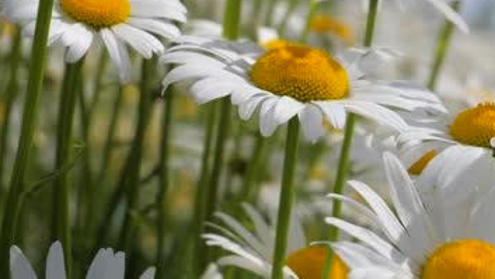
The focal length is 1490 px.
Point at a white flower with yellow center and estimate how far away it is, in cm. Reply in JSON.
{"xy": [293, 84], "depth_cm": 31.1}
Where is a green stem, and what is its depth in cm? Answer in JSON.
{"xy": [456, 6], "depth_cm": 47.8}
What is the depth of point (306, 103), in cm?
30.9
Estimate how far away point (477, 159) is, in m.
0.304
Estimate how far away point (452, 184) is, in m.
0.298
